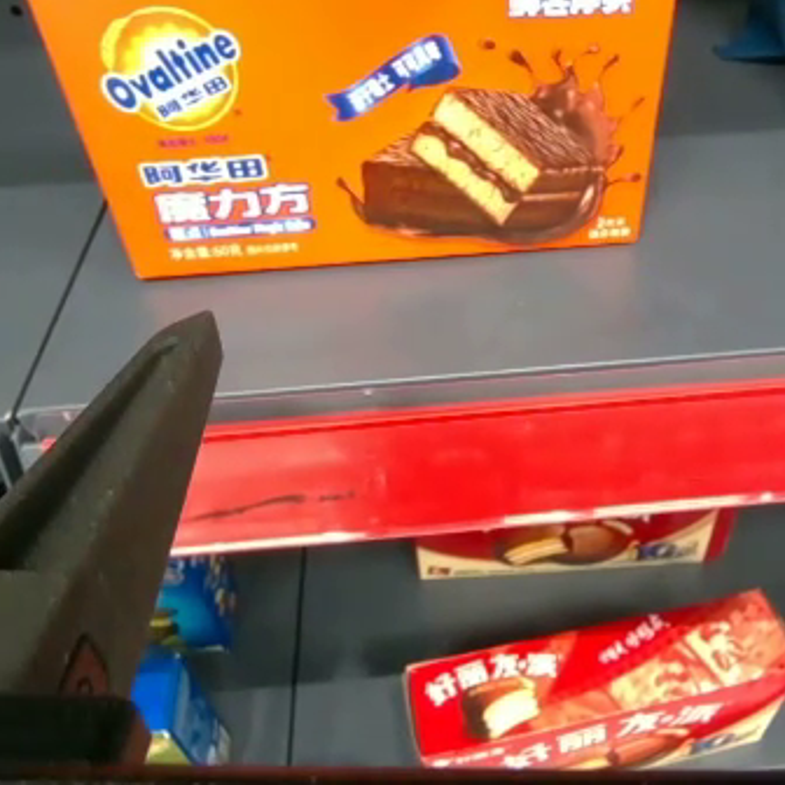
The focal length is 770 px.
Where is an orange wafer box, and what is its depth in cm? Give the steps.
Pixel: (353, 96)
Edges: (73, 110), (657, 110)
Span in the image = 657 − 73 = 584 px
Real span ≈ 17.0 cm
Depth = focal length × real span / span in the image = 770 × 17.0 / 584 = 22.4 cm
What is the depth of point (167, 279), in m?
0.262
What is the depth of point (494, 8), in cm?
20.6
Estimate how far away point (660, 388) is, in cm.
22.1
